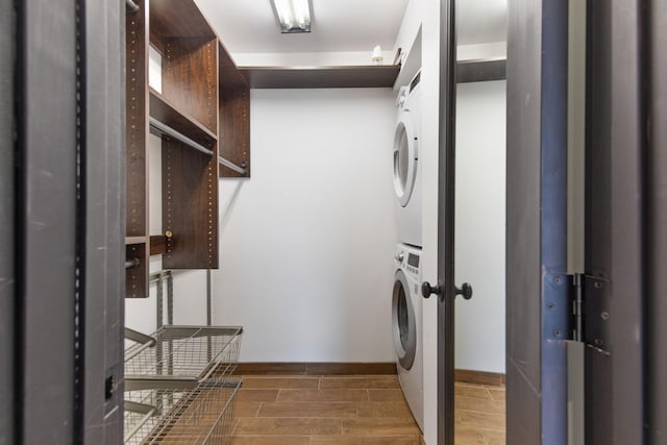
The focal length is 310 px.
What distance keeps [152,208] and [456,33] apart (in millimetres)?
1660

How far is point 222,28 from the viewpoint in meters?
2.24

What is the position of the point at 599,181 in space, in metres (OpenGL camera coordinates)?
(0.40, 0.06, -0.47)

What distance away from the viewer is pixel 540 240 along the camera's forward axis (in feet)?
1.69

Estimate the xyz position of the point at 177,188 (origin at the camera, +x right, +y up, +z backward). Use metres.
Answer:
(-0.87, 0.19, -1.73)

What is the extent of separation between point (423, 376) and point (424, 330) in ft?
0.82

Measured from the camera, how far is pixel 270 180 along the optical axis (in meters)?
2.46

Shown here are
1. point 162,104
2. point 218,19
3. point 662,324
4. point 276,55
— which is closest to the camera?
point 662,324

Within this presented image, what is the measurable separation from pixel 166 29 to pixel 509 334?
195cm

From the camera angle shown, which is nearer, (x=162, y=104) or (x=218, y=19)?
(x=162, y=104)

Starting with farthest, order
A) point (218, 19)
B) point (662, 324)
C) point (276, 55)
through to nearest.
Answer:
point (276, 55), point (218, 19), point (662, 324)

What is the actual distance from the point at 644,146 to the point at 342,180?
6.90ft

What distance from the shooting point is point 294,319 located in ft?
8.13

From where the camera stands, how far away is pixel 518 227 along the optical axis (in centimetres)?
58

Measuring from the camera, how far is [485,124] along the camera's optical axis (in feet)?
2.79

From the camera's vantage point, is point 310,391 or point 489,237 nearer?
point 489,237

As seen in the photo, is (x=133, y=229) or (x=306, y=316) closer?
(x=133, y=229)

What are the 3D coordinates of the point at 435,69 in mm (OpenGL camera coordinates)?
(455, 685, -1387)

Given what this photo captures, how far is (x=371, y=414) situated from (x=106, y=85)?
2098 millimetres

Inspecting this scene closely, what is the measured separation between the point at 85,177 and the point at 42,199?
0.08m

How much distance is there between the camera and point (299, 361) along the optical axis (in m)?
2.46

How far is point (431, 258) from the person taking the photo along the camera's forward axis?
4.81 ft

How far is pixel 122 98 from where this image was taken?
567 mm
